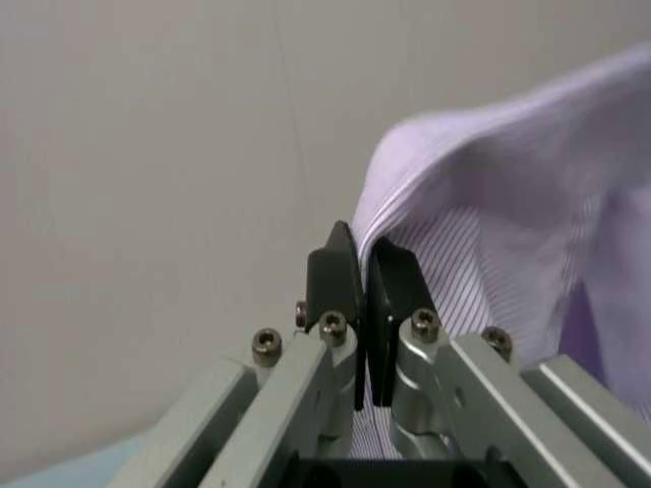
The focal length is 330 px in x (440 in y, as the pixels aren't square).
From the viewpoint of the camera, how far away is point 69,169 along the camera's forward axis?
43.0 centimetres

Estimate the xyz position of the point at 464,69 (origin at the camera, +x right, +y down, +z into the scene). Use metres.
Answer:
(0.198, -0.184, 0.458)

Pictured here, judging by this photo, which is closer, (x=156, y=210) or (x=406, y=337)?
(x=406, y=337)

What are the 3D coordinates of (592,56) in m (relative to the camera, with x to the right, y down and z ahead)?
(0.396, -0.208, 0.479)

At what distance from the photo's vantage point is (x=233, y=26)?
1.403 ft

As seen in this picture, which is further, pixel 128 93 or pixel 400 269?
pixel 128 93

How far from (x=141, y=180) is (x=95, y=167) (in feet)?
0.21

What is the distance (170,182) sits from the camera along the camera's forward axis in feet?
1.44

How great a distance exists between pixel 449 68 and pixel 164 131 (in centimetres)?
39.0

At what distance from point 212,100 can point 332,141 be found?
0.16m

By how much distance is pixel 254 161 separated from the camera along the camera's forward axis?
450mm

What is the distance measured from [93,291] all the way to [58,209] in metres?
0.09

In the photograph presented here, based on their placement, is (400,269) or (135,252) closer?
(400,269)

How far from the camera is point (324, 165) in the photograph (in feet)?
1.52

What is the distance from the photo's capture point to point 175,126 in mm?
430

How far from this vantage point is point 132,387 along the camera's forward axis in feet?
1.59

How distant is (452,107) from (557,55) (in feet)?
0.54

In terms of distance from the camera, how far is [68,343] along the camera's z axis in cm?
46.2

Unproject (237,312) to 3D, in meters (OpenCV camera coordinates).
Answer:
(-0.127, 0.075, 0.492)

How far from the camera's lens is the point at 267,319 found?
0.50 metres

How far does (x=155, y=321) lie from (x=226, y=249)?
12.9 cm
